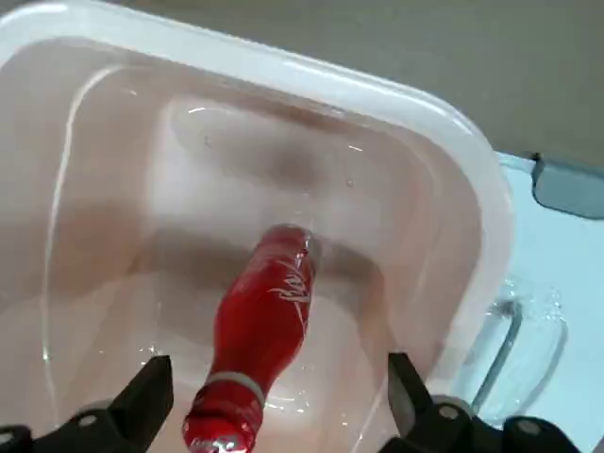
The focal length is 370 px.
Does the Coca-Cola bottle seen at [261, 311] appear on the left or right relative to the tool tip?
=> Left, I think.
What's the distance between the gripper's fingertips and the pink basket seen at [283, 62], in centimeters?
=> About 11.7 cm.
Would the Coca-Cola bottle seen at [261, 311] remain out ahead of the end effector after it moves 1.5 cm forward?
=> yes
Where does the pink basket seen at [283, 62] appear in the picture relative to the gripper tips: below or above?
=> The pink basket seen at [283, 62] appears above the gripper tips in the picture.
